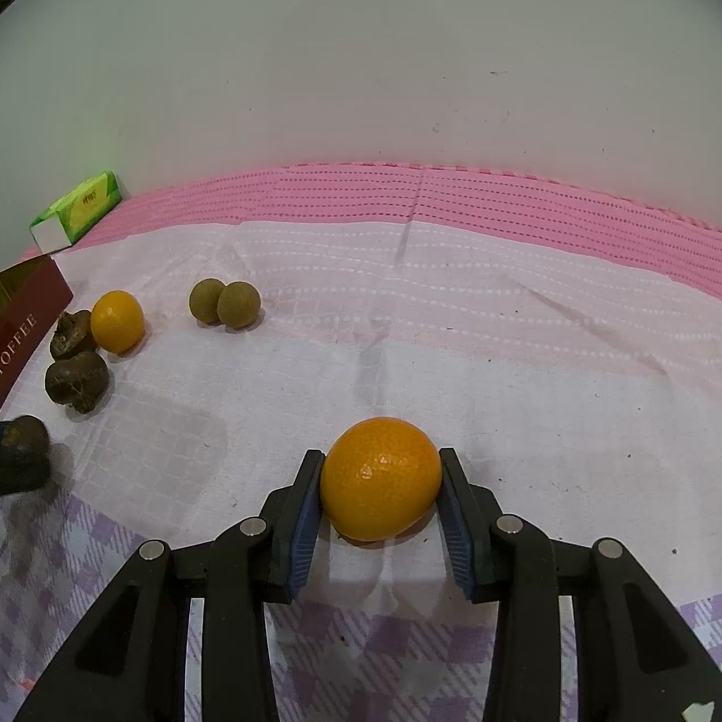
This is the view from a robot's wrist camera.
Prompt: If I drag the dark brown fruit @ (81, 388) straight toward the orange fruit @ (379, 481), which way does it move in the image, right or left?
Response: right

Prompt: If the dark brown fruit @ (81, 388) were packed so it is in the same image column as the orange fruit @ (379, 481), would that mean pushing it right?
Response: yes

